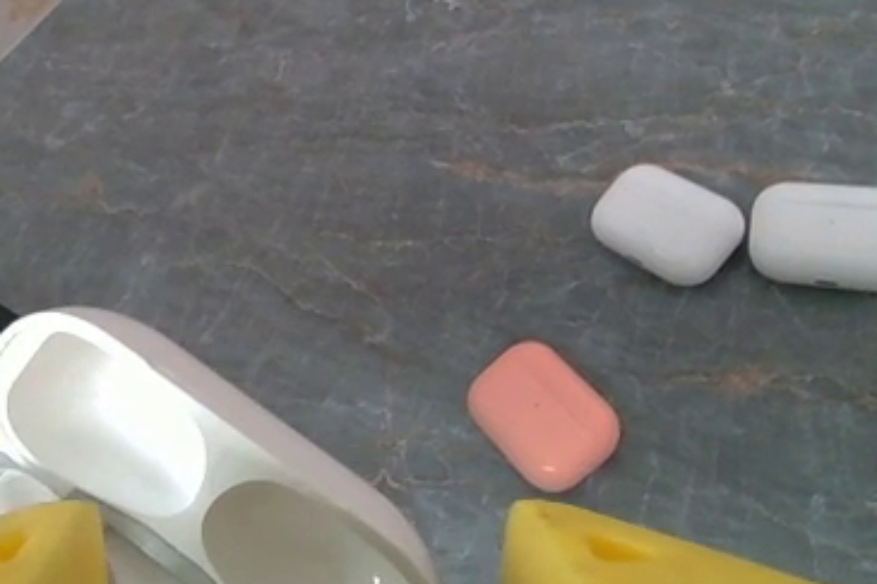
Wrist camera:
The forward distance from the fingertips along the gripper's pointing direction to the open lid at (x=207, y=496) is 10 mm.
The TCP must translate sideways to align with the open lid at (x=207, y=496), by 11 mm to the left.
